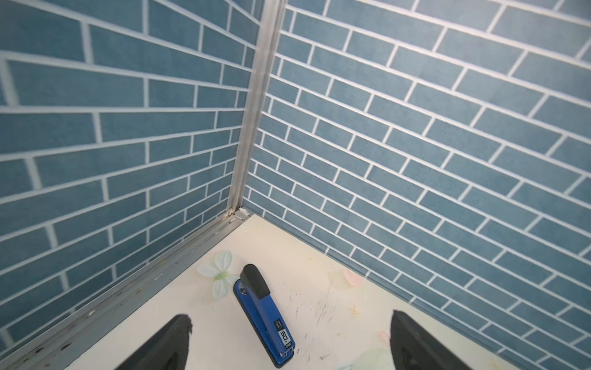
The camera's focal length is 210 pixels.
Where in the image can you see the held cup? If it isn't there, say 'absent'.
absent
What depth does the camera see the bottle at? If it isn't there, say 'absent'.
absent
